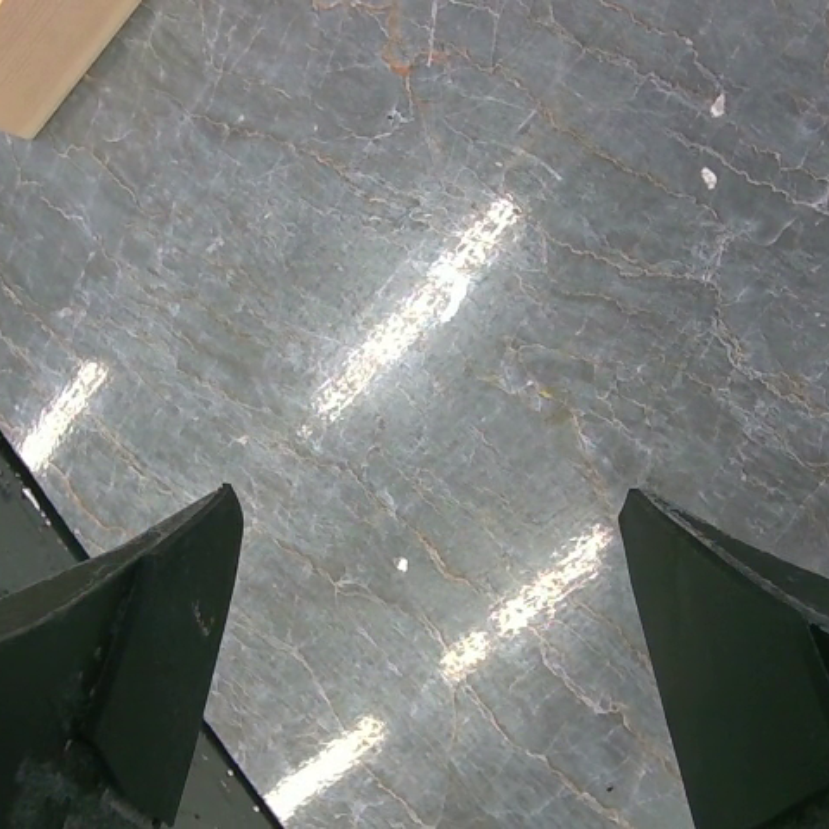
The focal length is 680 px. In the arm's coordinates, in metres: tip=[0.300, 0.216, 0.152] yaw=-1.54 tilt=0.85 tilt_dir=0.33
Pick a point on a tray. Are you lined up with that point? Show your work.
Tray: pixel (21, 52)
Where the gripper would land if lowered vertically: (542, 445)
Gap right in the picture ≈ -0.235 m
Gap up in the picture ≈ 0.179 m
Picture right, in the arm's axes = (cos(yaw), sin(yaw)) = (cos(-1.54), sin(-1.54)) = (0.031, -1.000)
Picture up, in the arm's axes = (-sin(yaw), cos(yaw)) = (1.000, 0.031)
Move = gap right × picture right + gap up × picture up = -0.235 × (0.031, -1.000) + 0.179 × (1.000, 0.031) = (0.172, 0.241) m
Goal = tip + move = (0.300, 0.216) + (0.172, 0.241) = (0.472, 0.457) m
Distance to move = √(0.172² + 0.241²) = 0.296 m
Lined up (within 0.02 m)? 0.296 ≥ 0.02, so no
